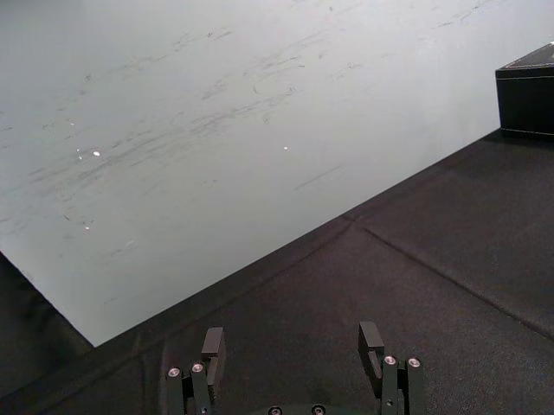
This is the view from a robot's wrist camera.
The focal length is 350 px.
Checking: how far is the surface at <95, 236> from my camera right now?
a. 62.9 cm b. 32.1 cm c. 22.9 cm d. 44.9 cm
a. 62.9 cm
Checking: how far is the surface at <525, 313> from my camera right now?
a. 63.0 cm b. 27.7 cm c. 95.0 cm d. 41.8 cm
b. 27.7 cm
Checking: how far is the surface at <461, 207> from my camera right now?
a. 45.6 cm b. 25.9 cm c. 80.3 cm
a. 45.6 cm
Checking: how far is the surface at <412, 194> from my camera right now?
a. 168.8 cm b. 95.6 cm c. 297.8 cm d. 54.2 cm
d. 54.2 cm
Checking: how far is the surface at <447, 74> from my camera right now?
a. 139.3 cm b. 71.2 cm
b. 71.2 cm
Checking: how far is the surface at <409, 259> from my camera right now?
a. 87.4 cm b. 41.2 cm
b. 41.2 cm
